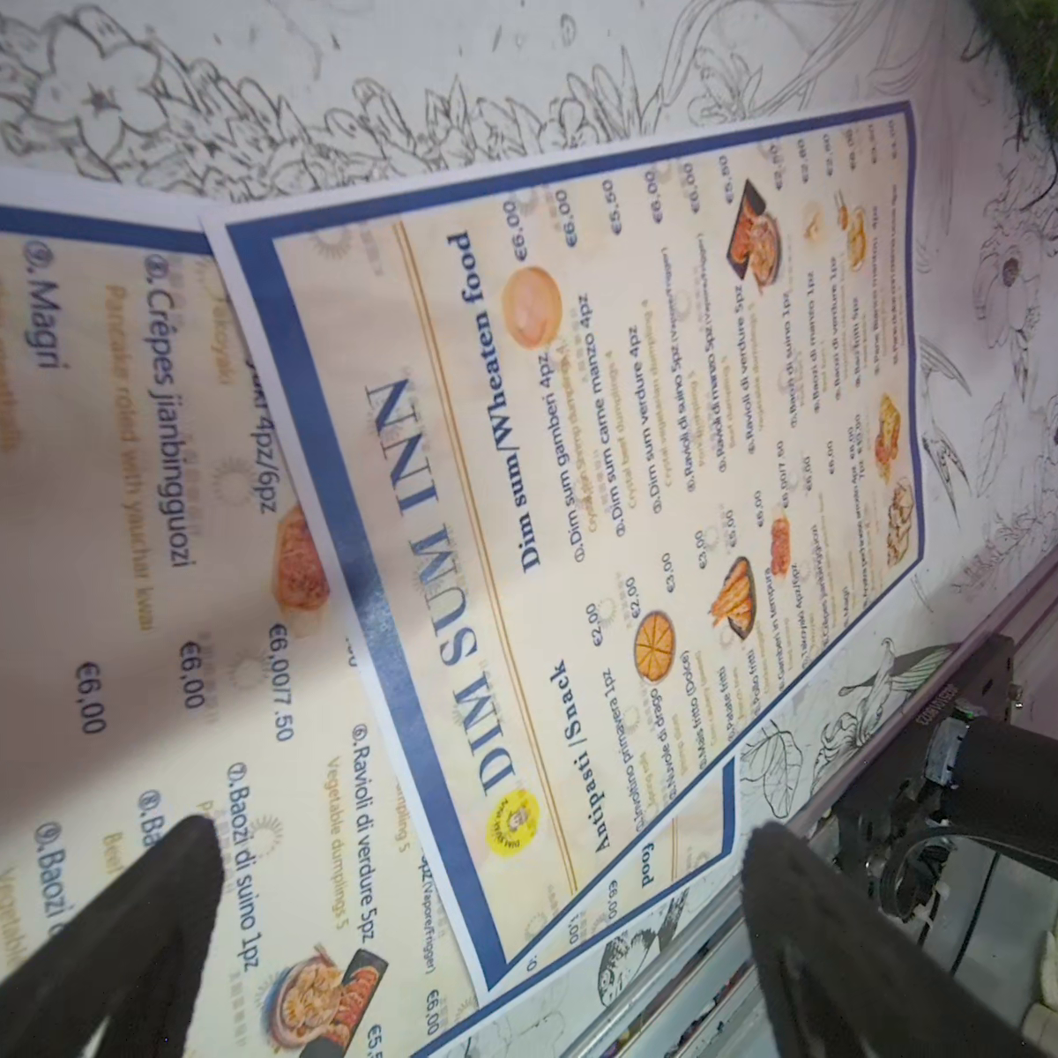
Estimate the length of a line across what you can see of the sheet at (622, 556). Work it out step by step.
Physical size ≈ 20.0 cm
Opposite edges: (559, 164), (664, 816)
Size in pixels = sqrt((664 - 559)^2 + (816 - 164)^2) = 660 px
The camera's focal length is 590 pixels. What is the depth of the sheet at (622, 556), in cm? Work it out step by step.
Depth = focal length * physical size / size in pixels = 590 * 20.0 / 660 = 17.9 cm
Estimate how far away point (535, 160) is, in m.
0.154
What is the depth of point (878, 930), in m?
0.073
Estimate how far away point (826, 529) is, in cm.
25.5
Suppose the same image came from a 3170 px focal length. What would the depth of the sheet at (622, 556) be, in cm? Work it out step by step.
Depth = focal length * physical size / size in pixels = 3170 * 20.0 / 660 = 96.1 cm
